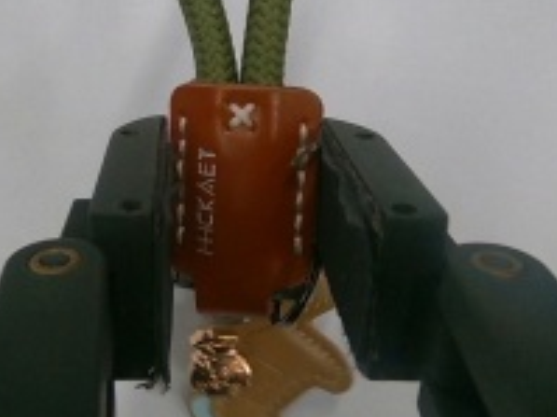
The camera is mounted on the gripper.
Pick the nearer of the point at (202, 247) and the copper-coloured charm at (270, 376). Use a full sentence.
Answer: For the point at (202, 247) versus the copper-coloured charm at (270, 376), closer to the camera is the point at (202, 247).
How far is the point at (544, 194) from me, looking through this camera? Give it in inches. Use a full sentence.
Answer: From the lens, the point at (544, 194) is about 7.4 in away.
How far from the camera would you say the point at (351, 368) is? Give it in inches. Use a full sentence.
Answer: Measured from the camera, the point at (351, 368) is 6.7 in away.
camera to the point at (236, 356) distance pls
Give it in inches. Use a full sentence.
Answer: Along the camera's viewing axis, the point at (236, 356) is 6.3 in out.
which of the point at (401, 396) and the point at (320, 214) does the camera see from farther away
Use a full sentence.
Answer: Seen from the camera, of the point at (401, 396) and the point at (320, 214) the further one is the point at (401, 396).
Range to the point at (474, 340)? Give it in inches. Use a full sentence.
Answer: The distance from the camera to the point at (474, 340) is 2.7 in.
